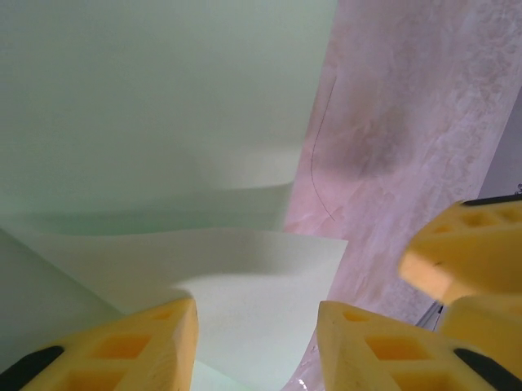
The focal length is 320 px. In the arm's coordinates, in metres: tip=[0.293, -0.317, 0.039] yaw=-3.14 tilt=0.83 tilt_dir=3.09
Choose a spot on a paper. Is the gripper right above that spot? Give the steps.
Paper: at (258, 284)
Where the gripper would land: (214, 282)
Error right in the picture ≈ 0.020 m
Error up in the picture ≈ -0.013 m
Picture right, in the arm's axes = (cos(yaw), sin(yaw)) = (cos(-3.14), sin(-3.14)) = (-1.000, -0.002)
Picture up, in the arm's axes = (-sin(yaw), cos(yaw)) = (0.002, -1.000)
Move = error right * picture right + error up * picture up = 0.020 * (-1.000, -0.002) + (-0.013) * (0.002, -1.000) = (-0.020, 0.013) m
New position = tip + move = (0.293, -0.317) + (-0.020, 0.013) = (0.273, -0.304) m
Distance to move = sqrt((-0.020)^2 + 0.013^2) = 0.024 m
Lined up (within 0.02 m)? 0.024 >= 0.02, so no
